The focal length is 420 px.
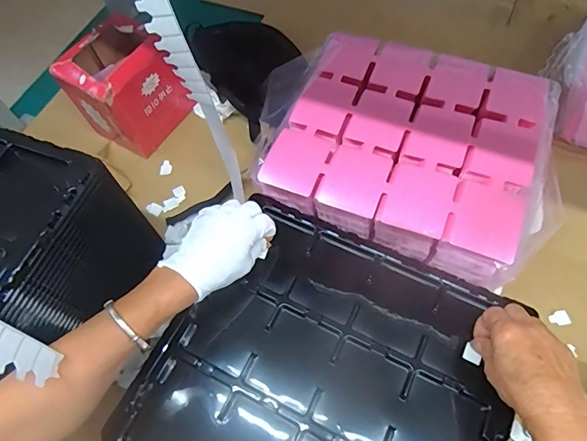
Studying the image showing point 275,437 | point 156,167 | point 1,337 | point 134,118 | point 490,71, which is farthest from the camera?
point 156,167

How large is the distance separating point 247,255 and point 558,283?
465 millimetres

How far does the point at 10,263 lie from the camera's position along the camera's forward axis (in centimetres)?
38.4

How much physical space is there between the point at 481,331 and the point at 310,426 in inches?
8.15

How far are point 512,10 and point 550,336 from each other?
26.38 inches

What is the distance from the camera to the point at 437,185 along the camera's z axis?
515 millimetres

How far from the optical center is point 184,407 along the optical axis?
450 millimetres

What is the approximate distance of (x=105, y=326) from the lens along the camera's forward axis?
1.287 feet

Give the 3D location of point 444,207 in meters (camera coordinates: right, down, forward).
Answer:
(0.181, -0.016, 0.500)

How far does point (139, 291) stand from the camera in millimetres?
426

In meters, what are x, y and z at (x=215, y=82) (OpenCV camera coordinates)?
(-0.147, -0.259, 0.784)

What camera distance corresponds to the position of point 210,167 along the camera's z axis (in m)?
0.928

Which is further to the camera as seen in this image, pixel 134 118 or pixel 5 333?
pixel 134 118

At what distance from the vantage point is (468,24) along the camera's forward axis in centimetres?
82.9

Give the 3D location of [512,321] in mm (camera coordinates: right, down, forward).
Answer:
(210, 96, 401)

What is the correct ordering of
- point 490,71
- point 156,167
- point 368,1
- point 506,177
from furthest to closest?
point 368,1, point 156,167, point 490,71, point 506,177

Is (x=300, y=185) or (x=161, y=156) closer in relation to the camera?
(x=300, y=185)

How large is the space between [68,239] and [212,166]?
445mm

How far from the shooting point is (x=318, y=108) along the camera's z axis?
585 mm

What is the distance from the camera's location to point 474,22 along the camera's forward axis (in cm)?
82.4

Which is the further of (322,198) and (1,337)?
(322,198)

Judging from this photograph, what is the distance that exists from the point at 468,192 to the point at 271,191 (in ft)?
0.830

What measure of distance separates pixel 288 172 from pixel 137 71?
0.953 ft
